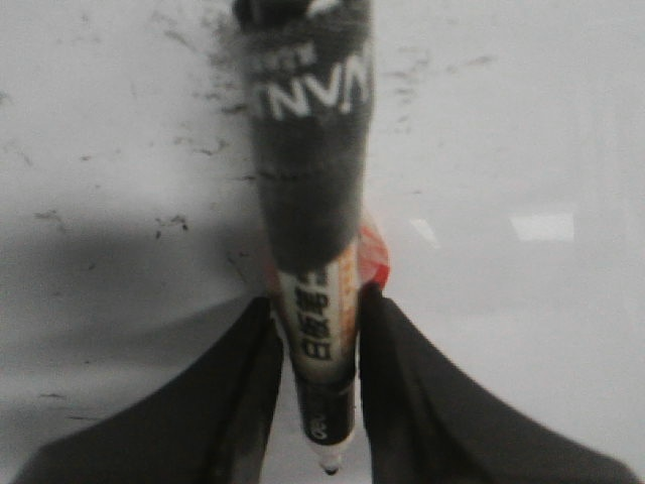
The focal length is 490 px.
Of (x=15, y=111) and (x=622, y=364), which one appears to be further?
(x=622, y=364)

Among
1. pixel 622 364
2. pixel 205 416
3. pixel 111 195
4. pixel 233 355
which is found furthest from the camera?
pixel 622 364

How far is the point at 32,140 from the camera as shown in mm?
107

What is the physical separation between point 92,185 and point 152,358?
6.0 cm

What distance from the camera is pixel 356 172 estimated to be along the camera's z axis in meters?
0.094

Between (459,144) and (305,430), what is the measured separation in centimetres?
7.8

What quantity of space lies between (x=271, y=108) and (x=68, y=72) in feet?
0.161

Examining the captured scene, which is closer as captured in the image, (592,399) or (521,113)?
(521,113)

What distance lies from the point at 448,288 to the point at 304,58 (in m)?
0.087

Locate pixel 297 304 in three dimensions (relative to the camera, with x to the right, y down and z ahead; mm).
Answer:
(-5, 18, 103)

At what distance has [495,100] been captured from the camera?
0.350ft

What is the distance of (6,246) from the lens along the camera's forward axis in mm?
124

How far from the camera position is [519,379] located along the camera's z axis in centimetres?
16.4

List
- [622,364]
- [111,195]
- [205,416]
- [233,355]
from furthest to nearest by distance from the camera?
1. [622,364]
2. [111,195]
3. [233,355]
4. [205,416]

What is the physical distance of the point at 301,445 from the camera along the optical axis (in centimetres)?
17.5

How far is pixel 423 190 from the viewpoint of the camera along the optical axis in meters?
0.120

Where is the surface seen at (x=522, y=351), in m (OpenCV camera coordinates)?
(0.063, 0.041, 0.157)

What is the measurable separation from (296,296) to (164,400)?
1.38 inches

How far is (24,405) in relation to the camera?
161mm

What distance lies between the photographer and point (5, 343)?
0.471ft

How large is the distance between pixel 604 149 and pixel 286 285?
0.080m

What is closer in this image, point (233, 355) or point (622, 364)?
point (233, 355)

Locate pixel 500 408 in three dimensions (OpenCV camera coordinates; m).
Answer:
(0.026, 0.027, 0.072)
